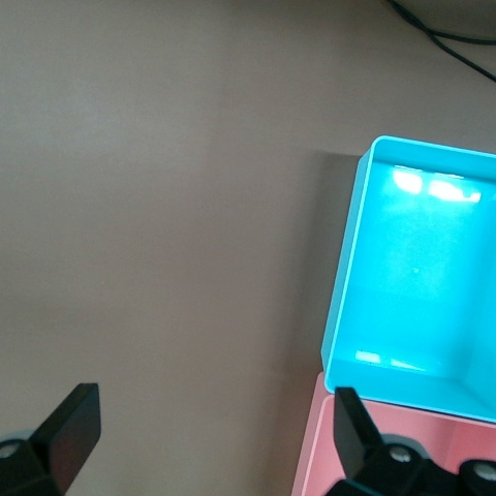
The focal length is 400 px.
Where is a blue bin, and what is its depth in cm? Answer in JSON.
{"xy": [454, 229], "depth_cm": 57.4}
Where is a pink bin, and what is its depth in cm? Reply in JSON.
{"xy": [454, 439], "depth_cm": 59.9}
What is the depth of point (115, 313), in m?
0.60
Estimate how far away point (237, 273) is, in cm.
58.8
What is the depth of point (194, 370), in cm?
60.6
